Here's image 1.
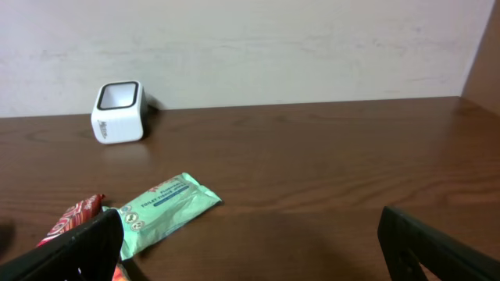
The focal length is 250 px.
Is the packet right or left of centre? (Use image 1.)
left
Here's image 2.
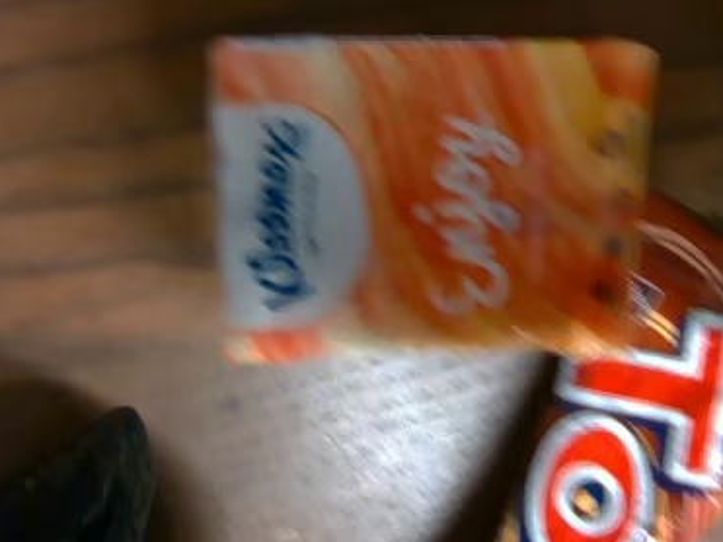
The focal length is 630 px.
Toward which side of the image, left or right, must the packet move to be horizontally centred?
left
